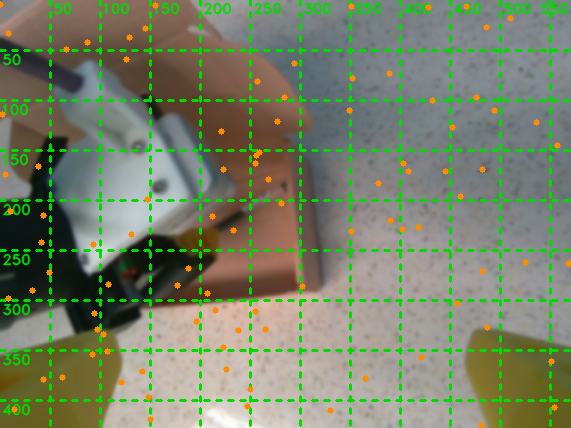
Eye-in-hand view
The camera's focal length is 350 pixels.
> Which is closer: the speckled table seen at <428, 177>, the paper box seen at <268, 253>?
the speckled table
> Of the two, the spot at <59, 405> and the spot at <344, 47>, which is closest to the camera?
the spot at <59, 405>
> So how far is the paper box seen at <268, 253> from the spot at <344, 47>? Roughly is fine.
~0.18 m
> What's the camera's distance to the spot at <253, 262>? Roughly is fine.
~0.28 m
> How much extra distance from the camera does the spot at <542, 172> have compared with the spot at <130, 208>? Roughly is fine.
~0.07 m
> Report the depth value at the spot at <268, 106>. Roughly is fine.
~0.21 m
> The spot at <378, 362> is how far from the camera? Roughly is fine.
~0.22 m
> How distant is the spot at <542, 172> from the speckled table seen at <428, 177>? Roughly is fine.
~0.06 m
